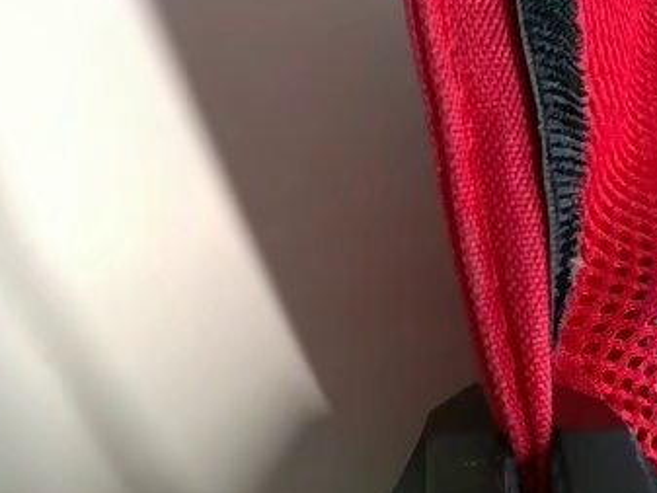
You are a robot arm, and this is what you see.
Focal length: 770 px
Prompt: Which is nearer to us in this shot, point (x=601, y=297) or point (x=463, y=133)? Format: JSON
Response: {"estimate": "point (x=463, y=133)"}

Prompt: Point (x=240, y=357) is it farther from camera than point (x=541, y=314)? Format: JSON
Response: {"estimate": true}

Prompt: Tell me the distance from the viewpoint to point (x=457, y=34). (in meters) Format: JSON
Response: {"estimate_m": 0.081}

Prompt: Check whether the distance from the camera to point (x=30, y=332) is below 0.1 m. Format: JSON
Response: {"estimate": true}

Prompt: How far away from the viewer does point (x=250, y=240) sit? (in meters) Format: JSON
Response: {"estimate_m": 0.101}

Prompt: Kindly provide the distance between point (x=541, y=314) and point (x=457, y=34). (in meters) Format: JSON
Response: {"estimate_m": 0.031}

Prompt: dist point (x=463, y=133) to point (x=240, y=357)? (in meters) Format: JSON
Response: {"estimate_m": 0.038}

